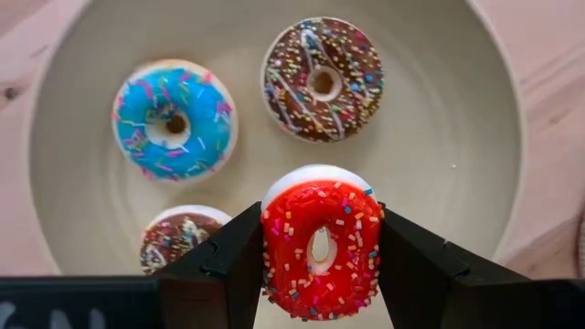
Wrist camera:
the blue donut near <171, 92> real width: 5 cm
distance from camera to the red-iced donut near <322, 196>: 8 cm
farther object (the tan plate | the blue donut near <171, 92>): the tan plate
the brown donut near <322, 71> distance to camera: 12 cm
